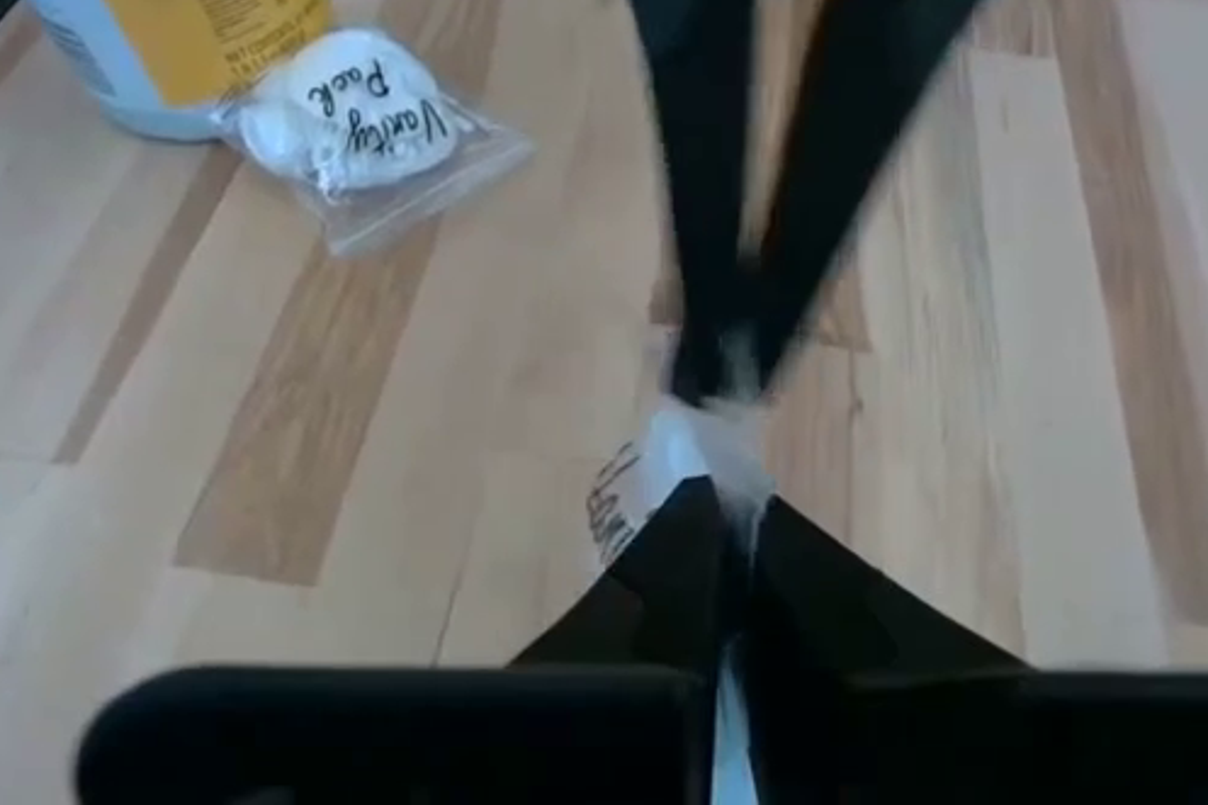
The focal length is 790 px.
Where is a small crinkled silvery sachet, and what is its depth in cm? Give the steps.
Position in the image: (348, 125)
Endpoints: (297, 55), (443, 211)
Size in pixels = sqrt((443 - 297)^2 + (211 - 55)^2) = 214 px
Real size: about 8.2 cm
Distance from the camera = focal length * real size / size in pixels = 790 * 8.2 / 214 = 30.3 cm
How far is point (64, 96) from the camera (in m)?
0.343
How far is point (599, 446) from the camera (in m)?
0.270
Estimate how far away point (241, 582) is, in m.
0.242
